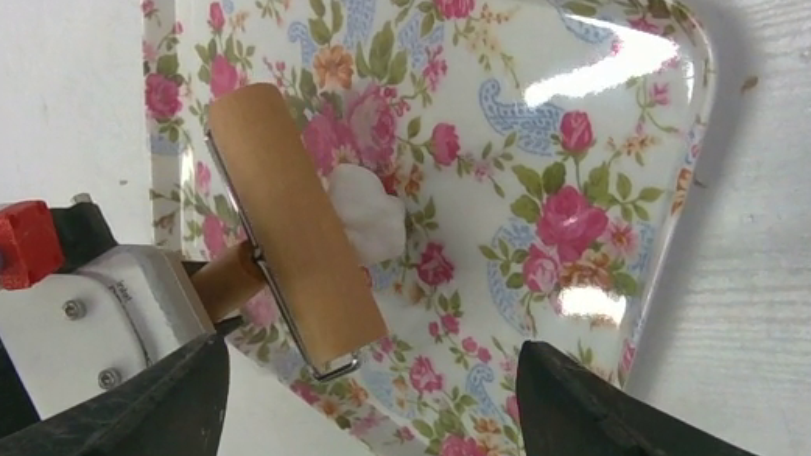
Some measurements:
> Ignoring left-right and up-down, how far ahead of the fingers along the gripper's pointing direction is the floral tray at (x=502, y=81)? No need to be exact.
About 11 centimetres.
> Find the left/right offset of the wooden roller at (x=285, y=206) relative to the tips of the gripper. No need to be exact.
3 centimetres to the left.
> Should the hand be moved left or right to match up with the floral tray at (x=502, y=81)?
Right.
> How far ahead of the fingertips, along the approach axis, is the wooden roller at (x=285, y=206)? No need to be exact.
About 9 centimetres.
